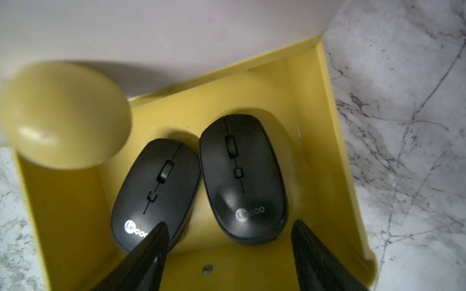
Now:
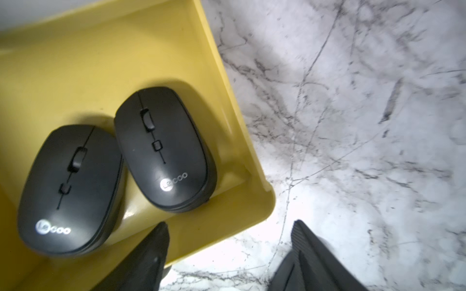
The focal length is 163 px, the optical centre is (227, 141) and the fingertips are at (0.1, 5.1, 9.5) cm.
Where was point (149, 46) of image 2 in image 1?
[241, 78]
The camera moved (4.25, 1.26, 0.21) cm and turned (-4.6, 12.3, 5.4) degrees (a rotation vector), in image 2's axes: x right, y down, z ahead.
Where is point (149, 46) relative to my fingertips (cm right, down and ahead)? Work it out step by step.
Same point in image 1: (241, 78)
Lens distortion: small
With the camera's turn undone = (241, 78) rotated by (4.6, -12.3, -5.4) degrees = (199, 62)
Parallax in x = 199 − 149 = 50 px
Pixels from centre = 199 − 227 = -28 px
Depth = (focal length × move right − pixels from centre × move ahead) ÷ parallax = (163 × 4.25 − (-28) × 0.21) ÷ 50 = (692.75 − (-5.88)) ÷ 50 = 698.63 ÷ 50 = 14.0 cm
Right of the camera ≈ -6.7 cm
Down from the camera ≈ -7.7 cm
From the fingertips = (right, down, depth) − fingertips = (-6.7, -7.7, 14.0) − (0.1, 5.1, 9.5) = (-6.8, -12.8, 4.5) cm
Between the fingers? no
